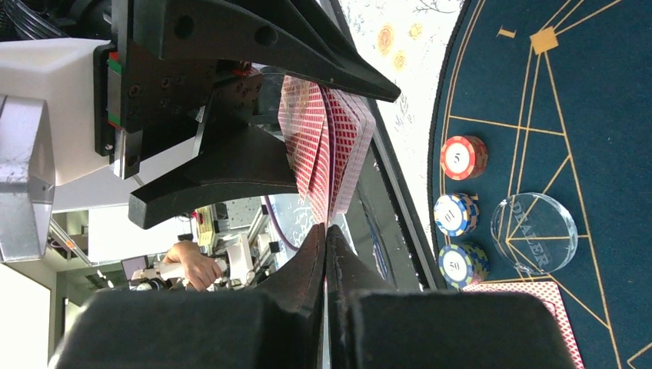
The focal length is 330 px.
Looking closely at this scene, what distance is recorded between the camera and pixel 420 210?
38.3 cm

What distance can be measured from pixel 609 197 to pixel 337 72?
0.646 feet

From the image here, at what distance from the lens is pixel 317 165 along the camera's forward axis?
0.528 feet

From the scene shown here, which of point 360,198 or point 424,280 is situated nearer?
point 424,280

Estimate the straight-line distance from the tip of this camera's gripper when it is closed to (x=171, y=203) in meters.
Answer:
0.078

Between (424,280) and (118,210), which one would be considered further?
(118,210)

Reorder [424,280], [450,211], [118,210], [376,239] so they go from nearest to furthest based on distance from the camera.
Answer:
[450,211], [424,280], [376,239], [118,210]

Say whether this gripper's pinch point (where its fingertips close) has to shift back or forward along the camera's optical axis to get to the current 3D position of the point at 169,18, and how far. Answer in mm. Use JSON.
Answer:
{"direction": "back", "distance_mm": 48}

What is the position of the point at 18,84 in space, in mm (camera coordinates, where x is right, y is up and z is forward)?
(-97, 32, 102)

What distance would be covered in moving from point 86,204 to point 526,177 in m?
2.409

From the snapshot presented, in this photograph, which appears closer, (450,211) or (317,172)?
(317,172)

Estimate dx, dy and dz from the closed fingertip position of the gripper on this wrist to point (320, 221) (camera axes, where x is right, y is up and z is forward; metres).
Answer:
(-0.003, 0.003, 0.003)

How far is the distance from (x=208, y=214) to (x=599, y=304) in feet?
7.410

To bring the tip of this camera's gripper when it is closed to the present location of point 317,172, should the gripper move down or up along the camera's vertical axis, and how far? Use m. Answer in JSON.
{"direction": "up", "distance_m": 0.026}

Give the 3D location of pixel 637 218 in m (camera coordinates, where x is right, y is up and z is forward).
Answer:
(0.189, -0.019, 0.202)

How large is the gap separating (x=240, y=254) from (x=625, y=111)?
3.434ft

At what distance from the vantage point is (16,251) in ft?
0.337

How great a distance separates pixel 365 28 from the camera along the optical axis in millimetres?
447

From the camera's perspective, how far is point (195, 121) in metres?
0.182

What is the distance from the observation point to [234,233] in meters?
2.203

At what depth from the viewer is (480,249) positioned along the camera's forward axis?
30.5 cm

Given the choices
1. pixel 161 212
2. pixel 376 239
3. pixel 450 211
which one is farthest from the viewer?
pixel 376 239

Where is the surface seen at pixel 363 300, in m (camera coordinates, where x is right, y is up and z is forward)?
(0.003, -0.011, 0.034)

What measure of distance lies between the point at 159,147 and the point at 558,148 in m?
0.263

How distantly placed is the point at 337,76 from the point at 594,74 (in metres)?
0.181

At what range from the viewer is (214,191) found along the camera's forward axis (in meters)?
0.177

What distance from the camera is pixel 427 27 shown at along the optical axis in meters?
0.346
